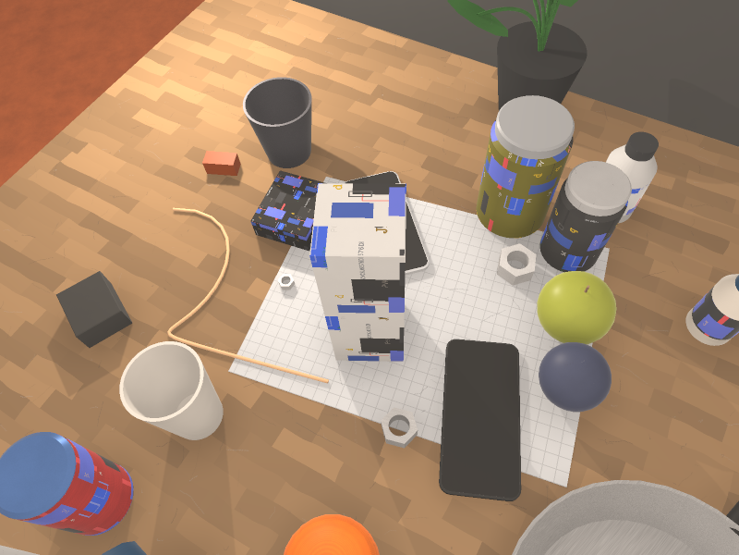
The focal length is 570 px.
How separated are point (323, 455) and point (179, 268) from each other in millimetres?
283

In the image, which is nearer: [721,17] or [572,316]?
[572,316]

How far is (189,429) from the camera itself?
52.7 centimetres

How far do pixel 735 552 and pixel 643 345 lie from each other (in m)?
0.203

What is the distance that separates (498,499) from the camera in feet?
1.720

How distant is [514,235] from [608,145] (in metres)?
0.204

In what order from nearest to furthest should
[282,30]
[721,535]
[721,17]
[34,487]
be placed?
[34,487] < [721,535] < [721,17] < [282,30]

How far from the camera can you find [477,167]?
0.732 meters

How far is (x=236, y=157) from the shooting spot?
2.416ft

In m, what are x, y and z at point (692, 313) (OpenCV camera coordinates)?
(0.341, 0.038, 0.600)

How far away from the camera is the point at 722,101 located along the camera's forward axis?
0.756 meters

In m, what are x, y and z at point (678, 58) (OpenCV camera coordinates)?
(0.403, -0.285, 0.741)

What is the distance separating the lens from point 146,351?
510mm

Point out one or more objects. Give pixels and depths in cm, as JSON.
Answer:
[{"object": "cup", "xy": [170, 389], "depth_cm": 56.4}, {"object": "block", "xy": [222, 163], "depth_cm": 72.7}]

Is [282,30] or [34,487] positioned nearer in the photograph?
[34,487]

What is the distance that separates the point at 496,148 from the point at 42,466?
49.0cm

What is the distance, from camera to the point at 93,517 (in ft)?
1.608

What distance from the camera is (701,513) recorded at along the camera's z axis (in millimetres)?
483
